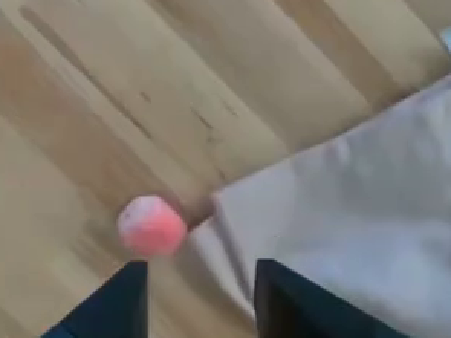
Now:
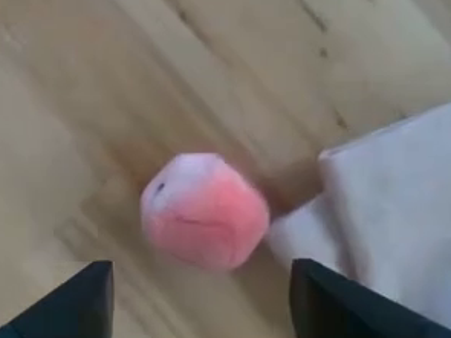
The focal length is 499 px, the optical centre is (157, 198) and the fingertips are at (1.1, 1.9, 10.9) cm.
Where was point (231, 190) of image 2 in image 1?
[166, 215]
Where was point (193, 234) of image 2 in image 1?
[146, 239]
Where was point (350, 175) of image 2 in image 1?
[227, 204]
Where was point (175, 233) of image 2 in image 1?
[136, 239]
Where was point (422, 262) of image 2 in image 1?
[272, 249]
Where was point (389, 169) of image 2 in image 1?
[248, 200]
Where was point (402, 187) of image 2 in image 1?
[255, 208]
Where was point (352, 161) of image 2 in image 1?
[227, 196]
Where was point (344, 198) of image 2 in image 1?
[225, 216]
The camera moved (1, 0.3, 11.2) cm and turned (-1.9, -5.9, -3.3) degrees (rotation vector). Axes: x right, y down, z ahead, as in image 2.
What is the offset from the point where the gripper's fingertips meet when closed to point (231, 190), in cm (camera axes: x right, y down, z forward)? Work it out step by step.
In image 1: (166, 215)
Lens distortion: small, but the parallax is too slight for a reliable depth
Estimated depth ≈ 12.2 cm
Right of the camera = (x − centre x) × depth ÷ focal length = (231 − 157) × 12.2 ÷ 499 = 1.8 cm
Down from the camera = (y − centre y) × depth ÷ focal length = (190 − 198) × 12.2 ÷ 499 = -0.2 cm
Offset = (right, down, depth) − fingertips = (1.8, -0.2, 12.2) − (1.1, 1.9, 10.9) = (0.7, -2.1, 1.3) cm
Would the fingertips close on that exact spot? no
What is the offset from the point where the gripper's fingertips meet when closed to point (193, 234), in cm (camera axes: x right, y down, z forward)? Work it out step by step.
In image 1: (146, 239)
Lens distortion: small, but the parallax is too slight for a reliable depth
Estimated depth ≈ 12.3 cm
Right of the camera = (x − centre x) × depth ÷ focal length = (193 − 157) × 12.3 ÷ 499 = 0.9 cm
Down from the camera = (y − centre y) × depth ÷ focal length = (234 − 198) × 12.3 ÷ 499 = 0.9 cm
Offset = (right, down, depth) − fingertips = (0.9, 0.9, 12.3) − (1.1, 1.9, 10.9) = (-0.2, -1.0, 1.4) cm
Would the fingertips close on that exact spot? no
